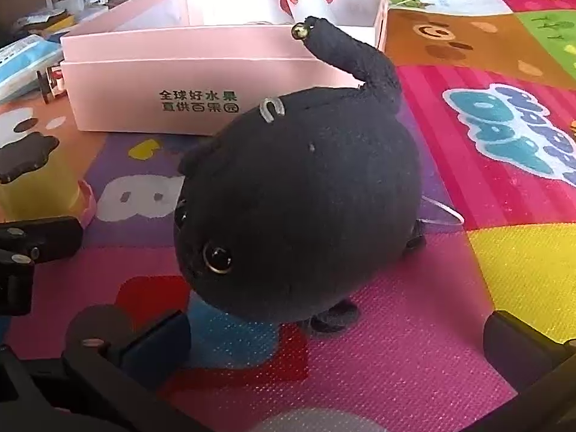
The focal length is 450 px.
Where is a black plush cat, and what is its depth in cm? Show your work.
Location: (297, 213)
Endpoints: (229, 123), (394, 261)
Size in the image = sqrt((394 - 229)^2 + (261 - 123)^2) = 215 px
Physical size: about 5.9 cm
Depth = focal length * physical size / size in the image = 450 * 5.9 / 215 = 12.3 cm
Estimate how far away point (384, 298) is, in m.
0.166
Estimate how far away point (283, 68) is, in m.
0.223
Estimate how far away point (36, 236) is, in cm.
15.2
